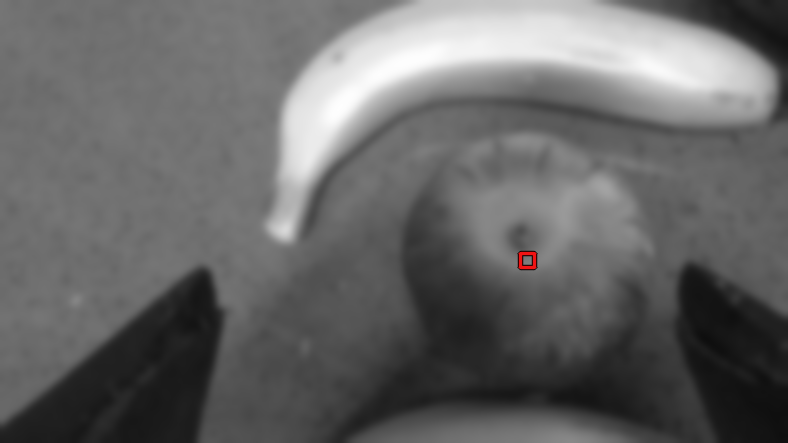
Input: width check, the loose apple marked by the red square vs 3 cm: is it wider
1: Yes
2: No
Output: 1: Yes
